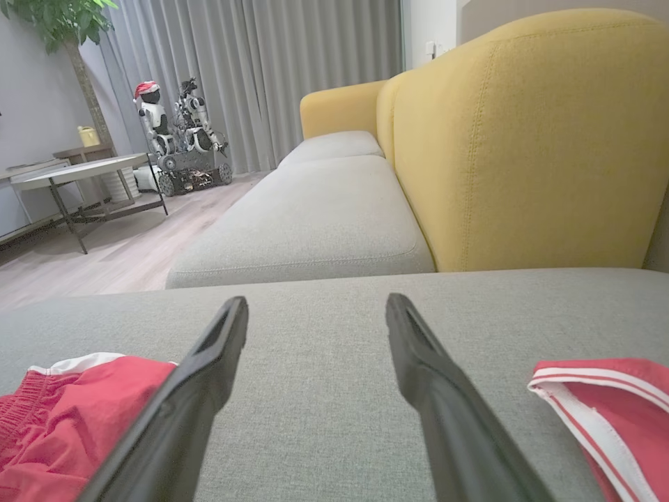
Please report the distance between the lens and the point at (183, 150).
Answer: about 3.31m
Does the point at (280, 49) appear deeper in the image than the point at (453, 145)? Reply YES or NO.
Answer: YES
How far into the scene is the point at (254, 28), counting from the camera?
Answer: about 3.37m
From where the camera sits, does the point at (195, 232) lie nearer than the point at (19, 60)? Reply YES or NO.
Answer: YES
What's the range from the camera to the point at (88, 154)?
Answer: about 2.66m
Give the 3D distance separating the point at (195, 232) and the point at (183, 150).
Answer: about 1.65m
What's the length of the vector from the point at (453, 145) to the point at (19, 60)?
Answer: about 3.51m
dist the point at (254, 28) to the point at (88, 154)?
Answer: about 1.94m
